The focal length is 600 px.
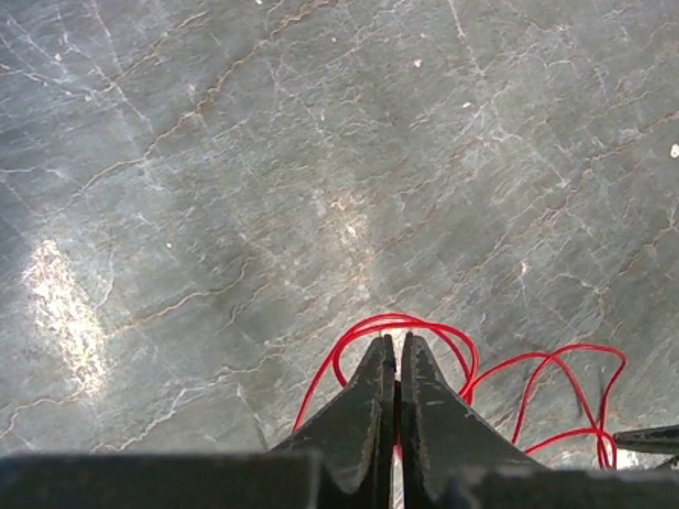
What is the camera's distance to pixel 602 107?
25.6 cm

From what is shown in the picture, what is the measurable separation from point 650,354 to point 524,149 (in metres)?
0.121

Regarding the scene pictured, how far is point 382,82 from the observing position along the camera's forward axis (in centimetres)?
23.1

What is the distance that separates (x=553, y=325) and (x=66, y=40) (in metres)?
0.216

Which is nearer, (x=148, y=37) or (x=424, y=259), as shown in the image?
(x=148, y=37)

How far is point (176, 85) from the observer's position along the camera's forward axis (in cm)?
21.4

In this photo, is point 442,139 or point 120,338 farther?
point 442,139

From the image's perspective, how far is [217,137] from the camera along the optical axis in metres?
0.218

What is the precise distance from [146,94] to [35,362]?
0.097 meters

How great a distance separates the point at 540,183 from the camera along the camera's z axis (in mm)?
251

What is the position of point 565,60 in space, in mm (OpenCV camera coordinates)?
(98, -84, 250)

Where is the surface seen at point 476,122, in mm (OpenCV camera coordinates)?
(56, -54, 242)

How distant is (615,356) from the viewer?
0.267m

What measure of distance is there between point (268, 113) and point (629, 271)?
0.582 feet

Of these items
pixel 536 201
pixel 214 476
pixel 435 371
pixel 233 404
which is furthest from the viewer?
pixel 536 201

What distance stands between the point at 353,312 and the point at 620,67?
0.533 ft

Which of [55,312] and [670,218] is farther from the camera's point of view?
[670,218]

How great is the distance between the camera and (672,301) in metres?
0.274

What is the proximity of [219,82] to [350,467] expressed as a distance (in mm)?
173

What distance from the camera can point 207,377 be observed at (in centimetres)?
22.3

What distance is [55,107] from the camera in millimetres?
205

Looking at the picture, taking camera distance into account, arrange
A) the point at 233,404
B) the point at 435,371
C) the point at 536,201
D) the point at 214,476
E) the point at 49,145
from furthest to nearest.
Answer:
the point at 536,201
the point at 233,404
the point at 49,145
the point at 435,371
the point at 214,476

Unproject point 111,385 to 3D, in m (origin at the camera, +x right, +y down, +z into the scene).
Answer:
(-0.079, 0.046, 0.215)
